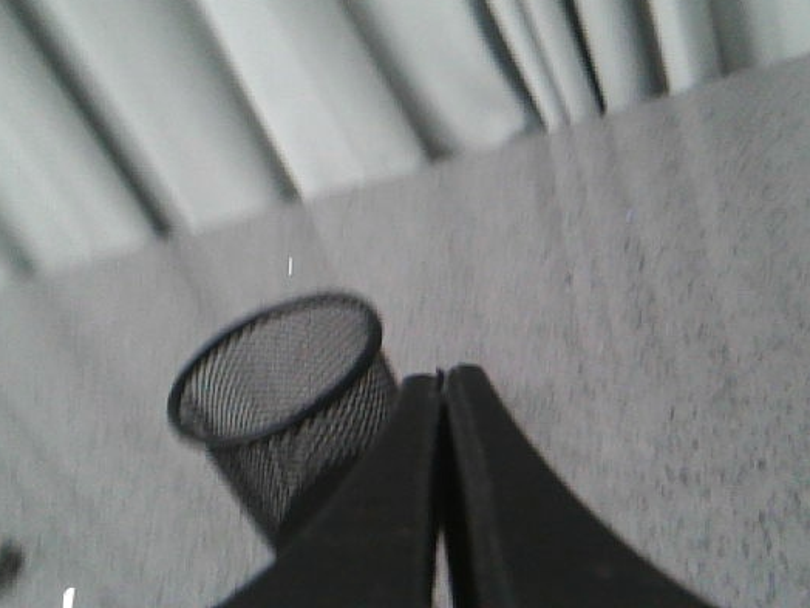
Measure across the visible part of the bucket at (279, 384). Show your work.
Actual size ≈ 7.9 cm
Opposite edges: (216, 466), (380, 325)
Size in the image = √((380 - 216)² + (466 - 325)²) = 216 px
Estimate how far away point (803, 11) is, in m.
0.64
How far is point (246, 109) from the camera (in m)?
0.71
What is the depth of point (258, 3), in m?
0.63
